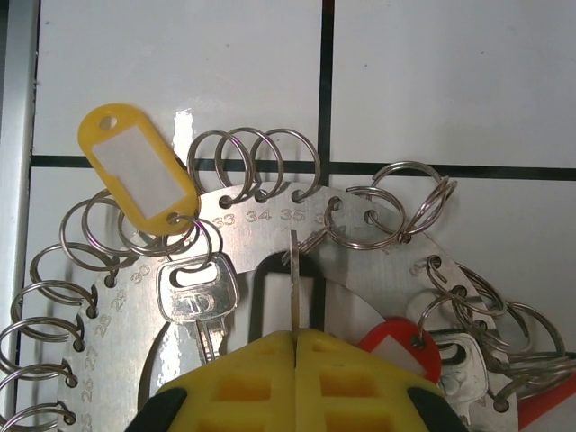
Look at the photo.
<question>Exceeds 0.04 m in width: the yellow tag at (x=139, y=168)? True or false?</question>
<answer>False</answer>
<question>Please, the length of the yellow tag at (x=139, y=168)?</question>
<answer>0.049 m</answer>
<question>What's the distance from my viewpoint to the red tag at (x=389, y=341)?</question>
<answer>0.104 m</answer>
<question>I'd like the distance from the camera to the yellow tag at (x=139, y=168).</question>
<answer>0.112 m</answer>
